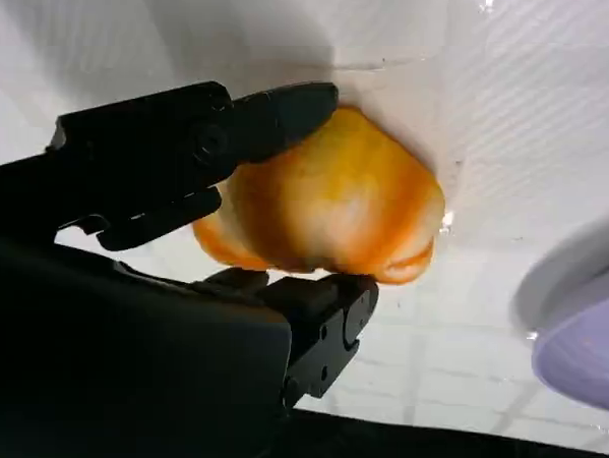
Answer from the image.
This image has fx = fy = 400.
Operator: what depth is the bread roll at (330, 204) at
A rough figure will do. Spell it out.
Robot: One hundred twenty-seven millimetres.
Operator: Compute the norm of the vector from the bread roll at (330, 204) to the spot at pixel (541, 125). A rough figure will do. Spell it out.
Robot: Seventy-three millimetres.
Operator: what is distance between the spot at pixel (44, 4) and the spot at pixel (236, 81)
A rough figure will do. Spell it out.
Robot: Seventy millimetres.
Operator: Straight-line distance, the spot at pixel (427, 214) to the spot at pixel (433, 413)? A rough figure will do. Spell it out.
Robot: Three hundred forty-seven millimetres.
Operator: Estimate how far from the lens the spot at pixel (353, 404) is. A rough figure will do. Spell it out.
Robot: Four hundred forty-one millimetres.
Operator: What distance separates the spot at pixel (433, 413) from the camera? A rough figure will do. Spell it out.
Robot: Four hundred twelve millimetres.
